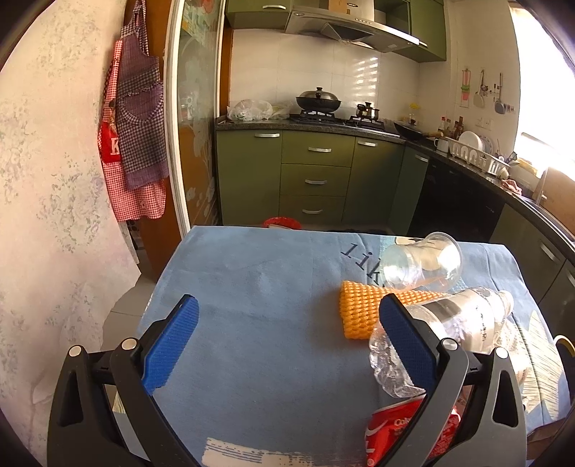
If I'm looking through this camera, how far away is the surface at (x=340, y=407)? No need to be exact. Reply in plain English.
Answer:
0.14 m.
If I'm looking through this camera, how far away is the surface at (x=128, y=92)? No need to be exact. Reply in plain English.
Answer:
0.51 m.
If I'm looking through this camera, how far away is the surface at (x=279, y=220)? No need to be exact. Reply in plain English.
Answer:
1.44 m.
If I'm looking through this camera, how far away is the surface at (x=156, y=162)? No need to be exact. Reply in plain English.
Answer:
0.68 m.
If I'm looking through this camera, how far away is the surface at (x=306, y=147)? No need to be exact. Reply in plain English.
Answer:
1.27 m.
